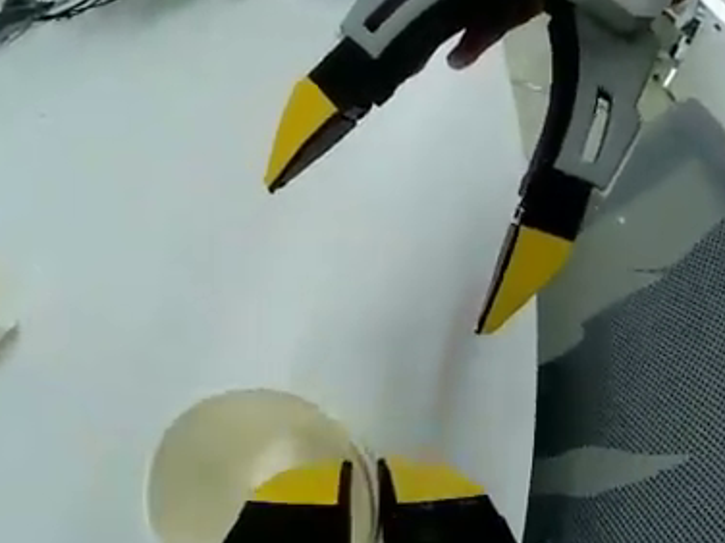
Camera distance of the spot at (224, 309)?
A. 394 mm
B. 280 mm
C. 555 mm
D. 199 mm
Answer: B.
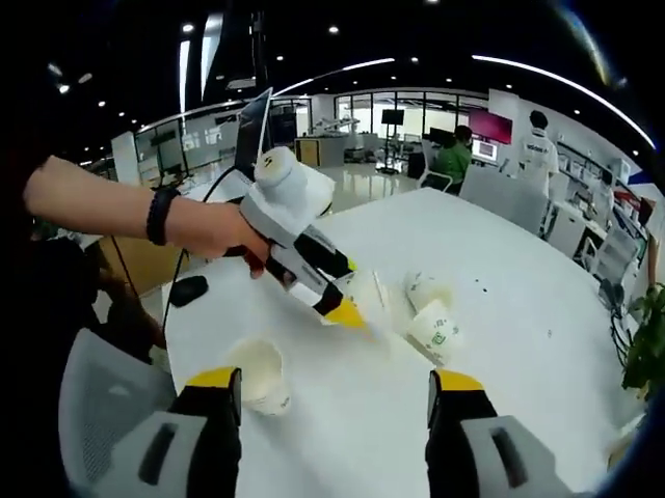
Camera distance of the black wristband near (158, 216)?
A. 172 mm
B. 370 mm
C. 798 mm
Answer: A.
